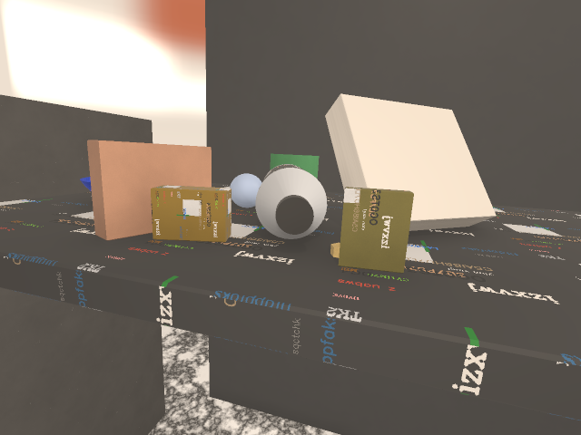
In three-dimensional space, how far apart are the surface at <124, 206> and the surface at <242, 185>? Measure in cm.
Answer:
17.8
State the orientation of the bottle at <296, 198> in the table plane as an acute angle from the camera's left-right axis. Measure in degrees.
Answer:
87
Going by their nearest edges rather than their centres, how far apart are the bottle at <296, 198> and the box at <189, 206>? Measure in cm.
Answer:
2.4
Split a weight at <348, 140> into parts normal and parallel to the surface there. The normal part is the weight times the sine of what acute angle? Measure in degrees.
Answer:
1
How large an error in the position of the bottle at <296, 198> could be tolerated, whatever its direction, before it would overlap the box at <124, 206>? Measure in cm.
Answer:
5.3
